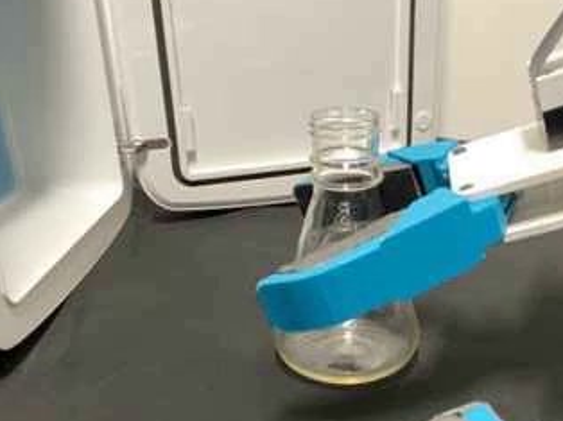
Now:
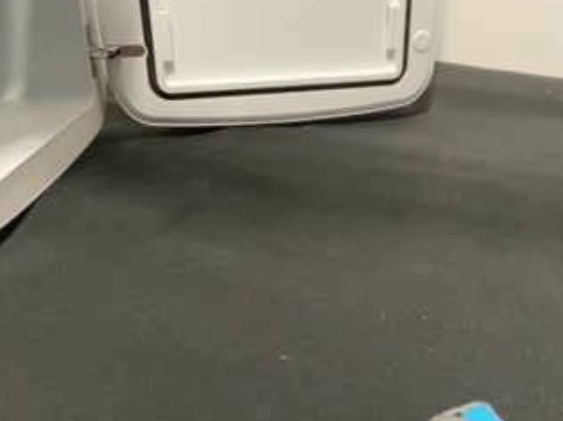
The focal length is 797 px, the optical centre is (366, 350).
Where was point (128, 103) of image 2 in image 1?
[154, 190]
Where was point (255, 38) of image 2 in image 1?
[270, 125]
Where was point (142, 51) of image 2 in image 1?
[166, 143]
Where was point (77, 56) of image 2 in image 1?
[107, 149]
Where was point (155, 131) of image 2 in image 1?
[178, 216]
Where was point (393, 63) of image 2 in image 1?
[398, 142]
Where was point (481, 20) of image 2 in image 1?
[480, 98]
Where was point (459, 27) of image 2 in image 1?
[459, 105]
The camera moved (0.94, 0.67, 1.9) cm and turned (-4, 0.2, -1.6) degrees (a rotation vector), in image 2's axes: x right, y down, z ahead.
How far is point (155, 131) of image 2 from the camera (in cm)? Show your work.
Match in image 1: (178, 216)
Lens distortion: small
Corrected for the turn = (178, 216) rotated by (4, -0.2, 1.6) degrees = (177, 153)
Shift in x = 177 − 155 = 22 px
Pixels from centre = 177 − 366 = -189 px
Depth = (focal length × move right − pixels from centre × move ahead) / shift = (797 × 0.94 − (-189) × 1.9) / 22 = (749.18 − (-359.1)) / 22 = 1108.28 / 22 = 50.4 cm
